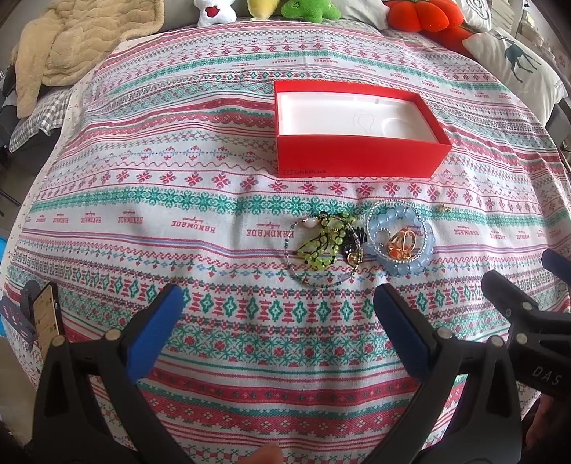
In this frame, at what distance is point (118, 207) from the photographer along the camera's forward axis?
0.186 m

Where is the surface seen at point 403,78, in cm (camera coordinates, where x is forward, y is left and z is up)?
(30.2, -22.3, 27.9)

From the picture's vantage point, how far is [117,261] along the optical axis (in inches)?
6.66

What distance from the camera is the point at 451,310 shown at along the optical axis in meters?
0.147

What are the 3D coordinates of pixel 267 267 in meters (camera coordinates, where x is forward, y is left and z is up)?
(0.179, 0.014, -0.029)

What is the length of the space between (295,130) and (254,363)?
7.98 inches

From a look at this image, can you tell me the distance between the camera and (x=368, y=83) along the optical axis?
27.8cm

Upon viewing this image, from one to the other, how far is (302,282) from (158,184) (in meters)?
0.165

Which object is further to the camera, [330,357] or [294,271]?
[294,271]

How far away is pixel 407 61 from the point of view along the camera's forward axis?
303mm

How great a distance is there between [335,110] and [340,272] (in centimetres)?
16.5

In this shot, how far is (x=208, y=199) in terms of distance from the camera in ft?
0.651

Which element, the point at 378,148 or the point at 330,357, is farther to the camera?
the point at 378,148

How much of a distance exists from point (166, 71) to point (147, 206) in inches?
12.78

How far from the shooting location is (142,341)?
0.205 ft

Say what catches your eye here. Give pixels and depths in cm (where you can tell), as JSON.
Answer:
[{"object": "open red box", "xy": [359, 160], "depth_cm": 19.7}, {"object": "phone", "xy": [47, 317]}, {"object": "beige blanket", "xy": [80, 35]}, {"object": "pale blue bead bracelet", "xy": [400, 239]}, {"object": "green bead bracelet", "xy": [323, 243]}]

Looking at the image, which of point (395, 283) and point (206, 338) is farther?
point (395, 283)

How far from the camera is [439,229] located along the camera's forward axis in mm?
194
